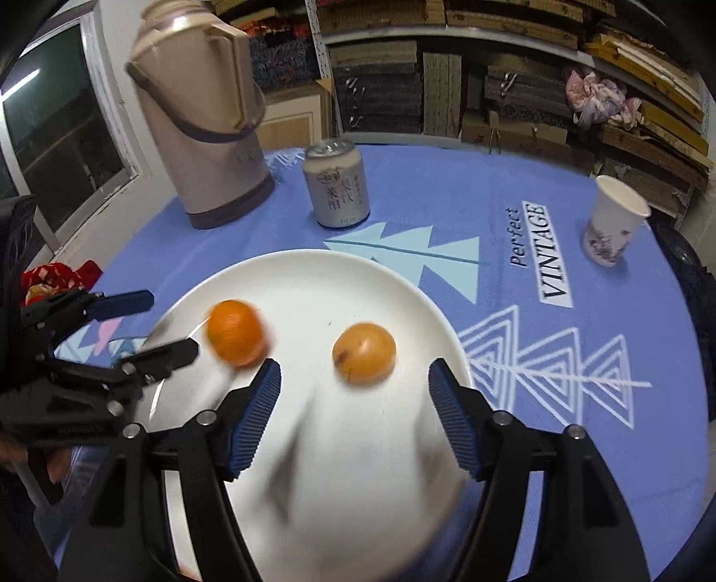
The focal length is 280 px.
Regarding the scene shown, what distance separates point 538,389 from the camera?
6.13 inches

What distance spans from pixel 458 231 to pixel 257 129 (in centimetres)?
132.2

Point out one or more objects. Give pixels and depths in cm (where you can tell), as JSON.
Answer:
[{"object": "drink can", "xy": [336, 183], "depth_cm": 26.0}, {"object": "bright orange", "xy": [236, 331], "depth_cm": 17.2}, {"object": "paper cup", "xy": [611, 221]}, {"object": "spotted fruit", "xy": [363, 353], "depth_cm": 16.0}, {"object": "red cloth", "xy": [58, 277]}]

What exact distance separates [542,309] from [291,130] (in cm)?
128.5

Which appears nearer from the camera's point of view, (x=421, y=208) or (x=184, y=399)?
(x=184, y=399)

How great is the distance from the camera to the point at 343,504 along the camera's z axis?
0.126 metres

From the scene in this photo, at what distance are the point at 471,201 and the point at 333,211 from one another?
17.2cm

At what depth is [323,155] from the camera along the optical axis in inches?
9.76

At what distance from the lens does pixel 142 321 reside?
0.845ft

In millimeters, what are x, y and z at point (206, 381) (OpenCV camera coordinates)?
(-119, 69, 191)

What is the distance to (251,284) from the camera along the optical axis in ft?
0.755

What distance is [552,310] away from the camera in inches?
7.63

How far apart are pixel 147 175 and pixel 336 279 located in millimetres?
1366

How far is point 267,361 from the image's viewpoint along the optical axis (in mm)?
113

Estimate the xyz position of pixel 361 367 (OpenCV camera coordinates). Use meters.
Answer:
(0.005, 0.043, 0.159)

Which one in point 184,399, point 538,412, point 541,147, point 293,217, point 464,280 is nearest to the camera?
point 538,412

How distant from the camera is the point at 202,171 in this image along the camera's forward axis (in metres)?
0.303

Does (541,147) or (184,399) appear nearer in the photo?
(184,399)
